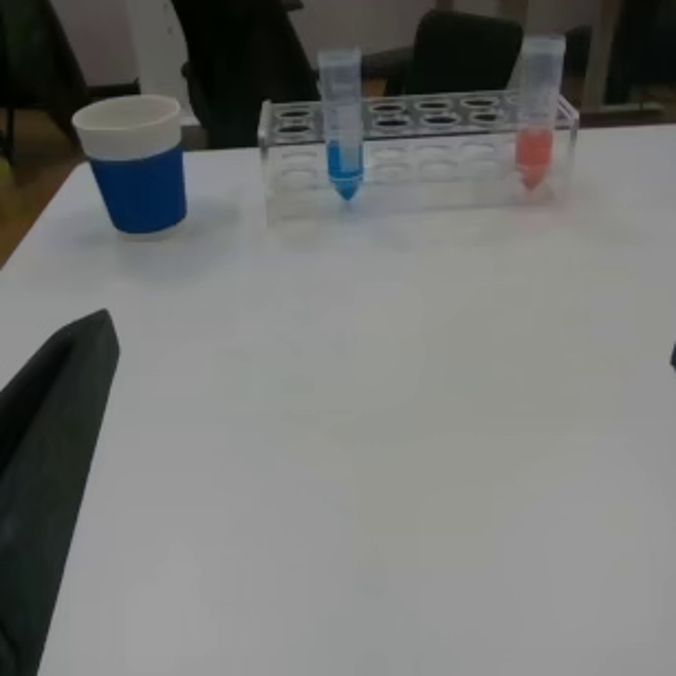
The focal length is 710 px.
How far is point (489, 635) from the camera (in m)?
0.28
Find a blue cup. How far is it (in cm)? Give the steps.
Position in the image: (144, 199)
Edges: (125, 98), (134, 232)
Apparent size = √((134 - 125)² + (232 - 98)²) = 134 px
Actual size ≈ 10.2 cm
Distance from the camera = focal length · actual size / apparent size = 710 · 10.2 / 134 = 54.0 cm
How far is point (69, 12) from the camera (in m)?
3.12
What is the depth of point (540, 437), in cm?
35.9
